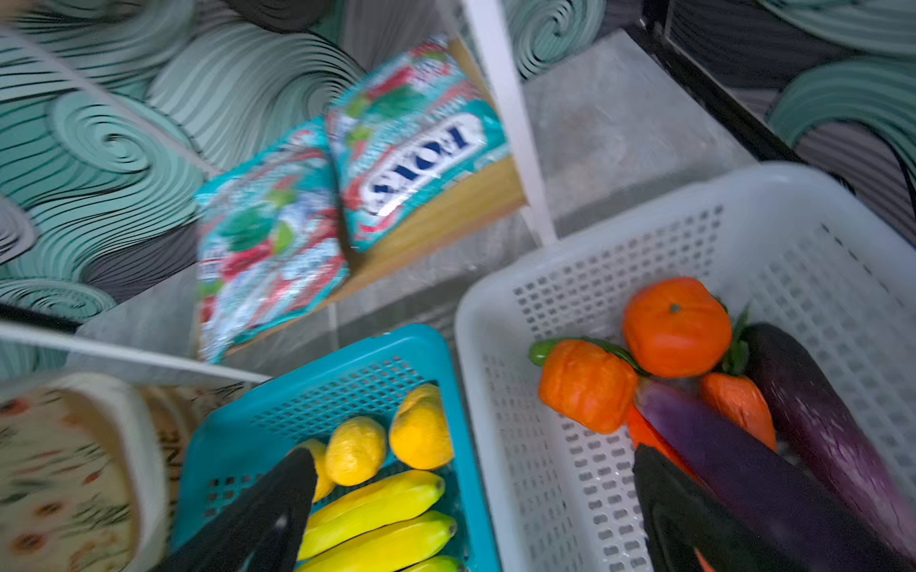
Operator: Would the horizontal pixel coordinate of the centre be larger than that of the aubergine at pixel (816, 423)?
A: yes
B: no
Robot: B
Operator: To tow the carrot at pixel (730, 394) closer to the centre of the photo, which side of it should the rope be tied to, left or right?
A: left
B: right
Robot: A
Operator: In standard pixel coordinates, does the ribbed orange pepper at pixel (589, 380) have a larger x-coordinate than the carrot at pixel (730, 394)?
A: yes
B: no
Robot: B
Operator: In standard image pixel coordinates, would the check x(the aubergine at pixel (816, 423)) > x(the ribbed orange pepper at pixel (589, 380)) pass?
A: yes
B: no
Robot: A
